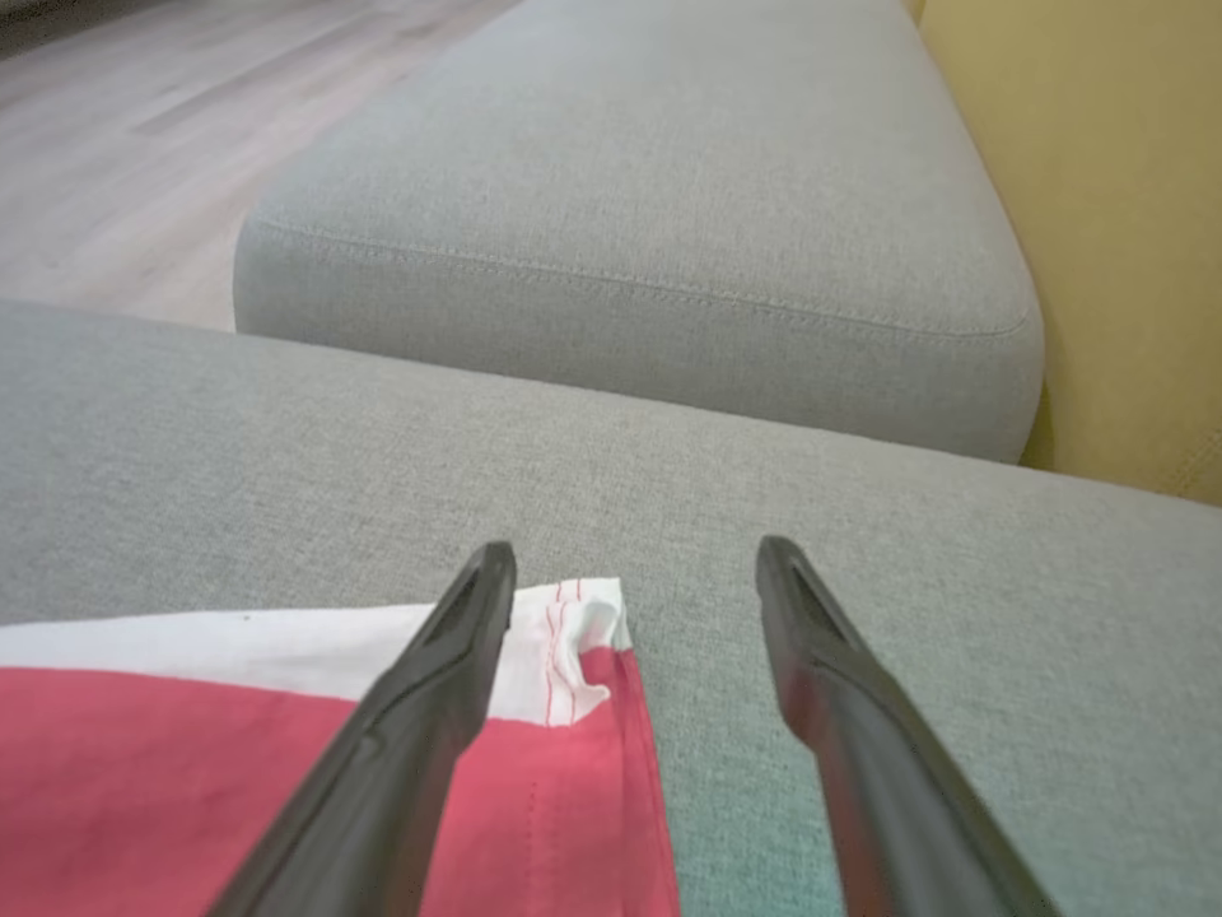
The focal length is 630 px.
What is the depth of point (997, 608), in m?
0.18
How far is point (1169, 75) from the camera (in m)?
0.37
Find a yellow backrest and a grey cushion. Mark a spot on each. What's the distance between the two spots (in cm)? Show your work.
Yellow backrest: at (1204, 131), depth ≈ 33.0 cm
Grey cushion: at (661, 205), depth ≈ 39.9 cm
Difference across the image ≈ 29.9 cm
Depth difference = 39.9 − 33.0 = 6.9 cm
Distance = √(difference across the image² + depth difference²) = √(29.9² + 6.9²) = 30.7 cm
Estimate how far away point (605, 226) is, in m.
0.39
